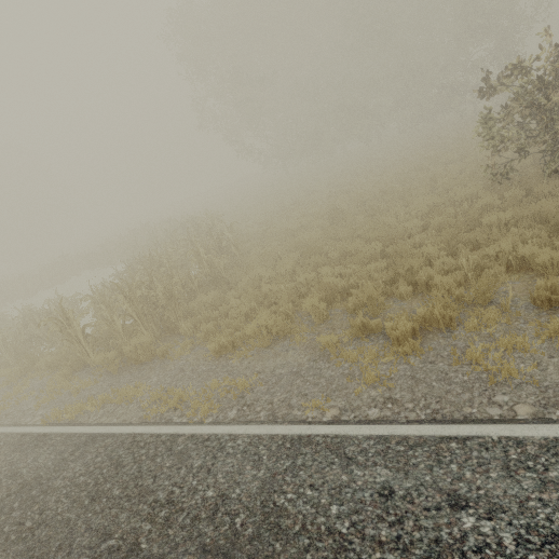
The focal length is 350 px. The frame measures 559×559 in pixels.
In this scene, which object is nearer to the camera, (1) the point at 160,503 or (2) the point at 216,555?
(2) the point at 216,555

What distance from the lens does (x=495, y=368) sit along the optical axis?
4.42 m

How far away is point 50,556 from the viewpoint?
4068 millimetres

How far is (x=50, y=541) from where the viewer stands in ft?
14.1

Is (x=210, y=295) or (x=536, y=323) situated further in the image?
(x=210, y=295)

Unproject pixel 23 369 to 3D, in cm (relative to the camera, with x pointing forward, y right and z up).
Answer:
(1102, -794, -283)

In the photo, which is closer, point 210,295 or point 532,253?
point 532,253

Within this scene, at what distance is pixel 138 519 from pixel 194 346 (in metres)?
4.55

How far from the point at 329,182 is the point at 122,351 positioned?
17.1 metres

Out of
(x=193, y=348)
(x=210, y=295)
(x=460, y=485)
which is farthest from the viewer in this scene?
(x=210, y=295)

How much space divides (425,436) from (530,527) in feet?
4.04

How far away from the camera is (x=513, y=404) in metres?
3.90

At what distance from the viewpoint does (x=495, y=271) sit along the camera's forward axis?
22.0 ft

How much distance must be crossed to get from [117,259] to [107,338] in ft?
57.4

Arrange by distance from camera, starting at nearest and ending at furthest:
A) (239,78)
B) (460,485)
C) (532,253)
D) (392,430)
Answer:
(460,485), (392,430), (532,253), (239,78)

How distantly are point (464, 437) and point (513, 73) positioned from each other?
373 inches

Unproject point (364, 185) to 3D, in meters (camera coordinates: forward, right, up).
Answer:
(18.46, 4.55, 4.99)

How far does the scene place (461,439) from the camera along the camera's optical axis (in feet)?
11.7
